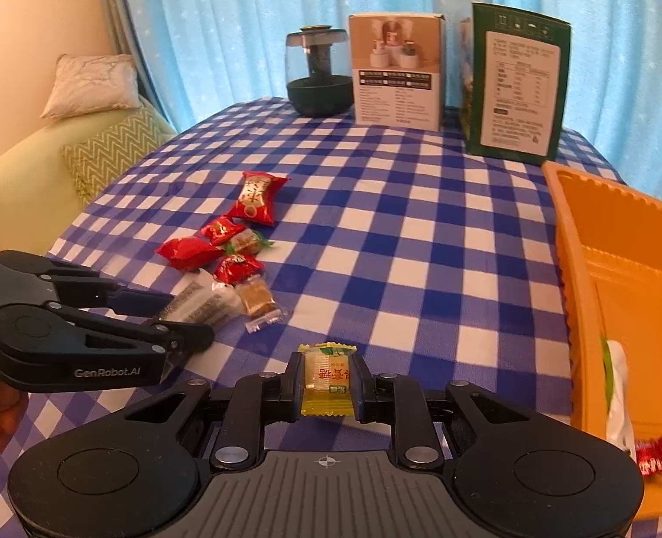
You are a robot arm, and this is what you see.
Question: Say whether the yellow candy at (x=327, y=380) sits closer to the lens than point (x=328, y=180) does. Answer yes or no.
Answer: yes

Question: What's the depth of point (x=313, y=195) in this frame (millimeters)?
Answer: Somewhere near 327 millimeters.

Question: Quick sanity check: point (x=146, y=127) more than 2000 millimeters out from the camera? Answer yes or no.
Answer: no

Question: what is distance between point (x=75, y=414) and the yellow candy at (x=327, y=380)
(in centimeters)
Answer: It's about 20.2 centimeters.

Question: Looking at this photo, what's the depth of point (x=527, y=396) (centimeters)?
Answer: Somewhere near 15.7 centimeters.

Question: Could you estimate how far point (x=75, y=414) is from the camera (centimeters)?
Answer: It's roughly 16.6 centimeters from the lens.

